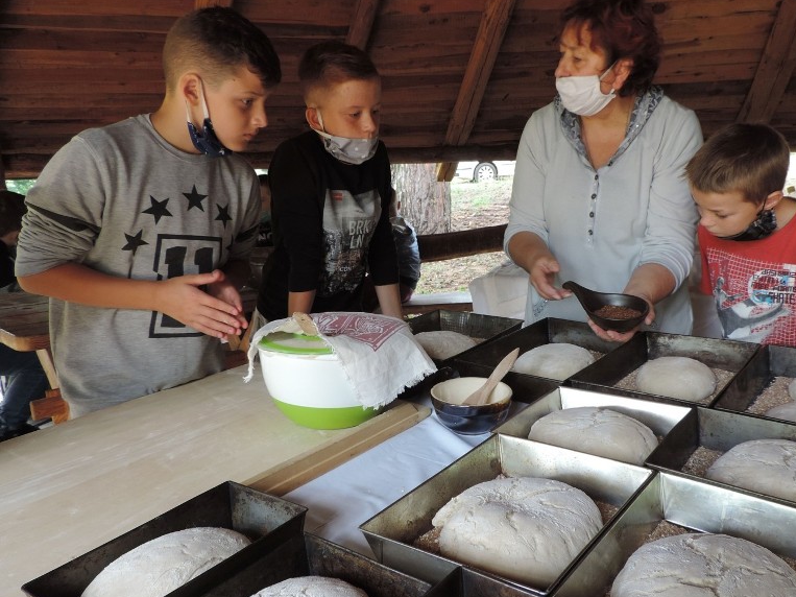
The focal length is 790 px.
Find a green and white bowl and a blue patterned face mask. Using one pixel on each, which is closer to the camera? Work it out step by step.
Green and white bowl: pixel (309, 382), depth: about 132.7 cm
Blue patterned face mask: pixel (208, 133), depth: about 158.0 cm
Comparison: 132.7 < 158.0
Closer: green and white bowl
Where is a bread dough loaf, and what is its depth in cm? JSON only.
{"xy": [153, 573], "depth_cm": 96.2}
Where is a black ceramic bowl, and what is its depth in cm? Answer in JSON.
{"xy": [469, 413], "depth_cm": 132.5}
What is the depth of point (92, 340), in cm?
165.7
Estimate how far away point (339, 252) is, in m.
1.942
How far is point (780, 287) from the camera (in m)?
1.804
